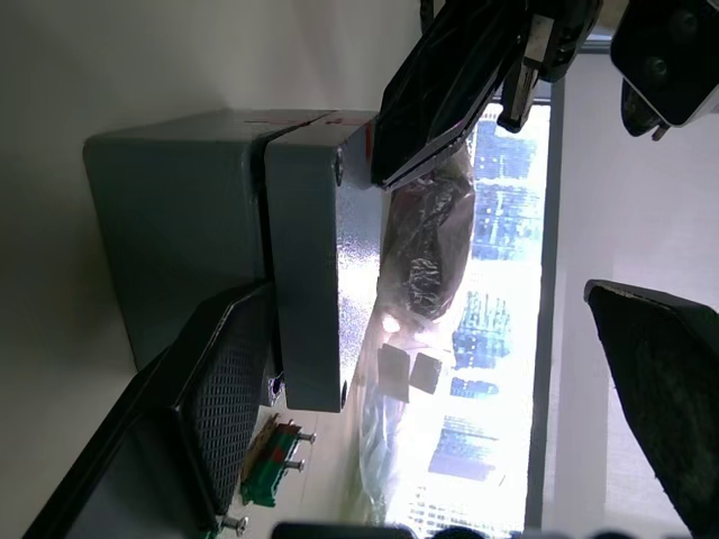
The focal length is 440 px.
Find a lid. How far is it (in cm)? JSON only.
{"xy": [447, 79], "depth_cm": 11.2}
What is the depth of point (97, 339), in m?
0.097
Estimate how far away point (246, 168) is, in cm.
8.8
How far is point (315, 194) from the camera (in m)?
0.089
